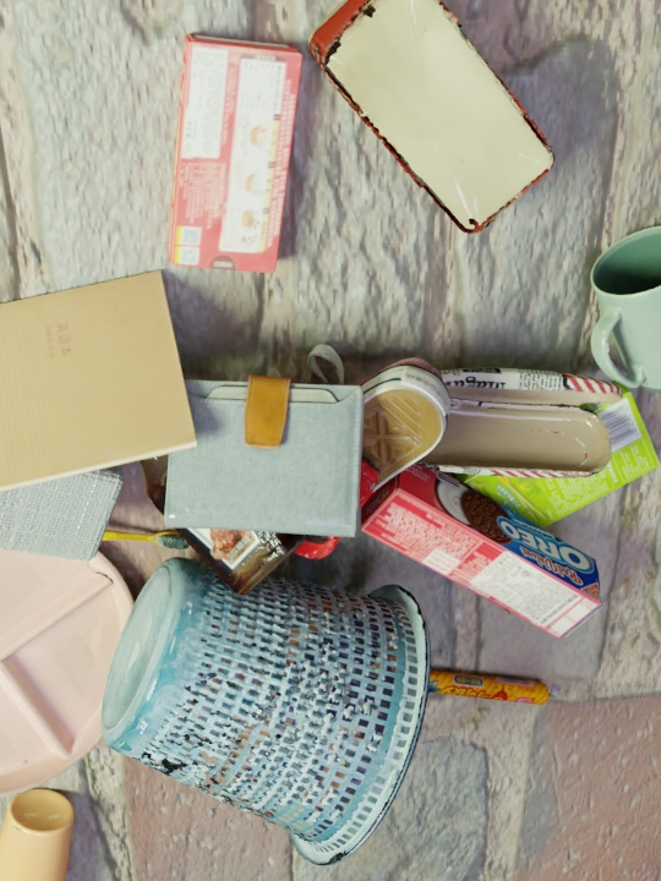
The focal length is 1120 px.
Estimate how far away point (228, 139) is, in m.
0.747
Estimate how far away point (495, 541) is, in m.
0.886
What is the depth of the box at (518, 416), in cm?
86.3
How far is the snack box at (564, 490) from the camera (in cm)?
93.8
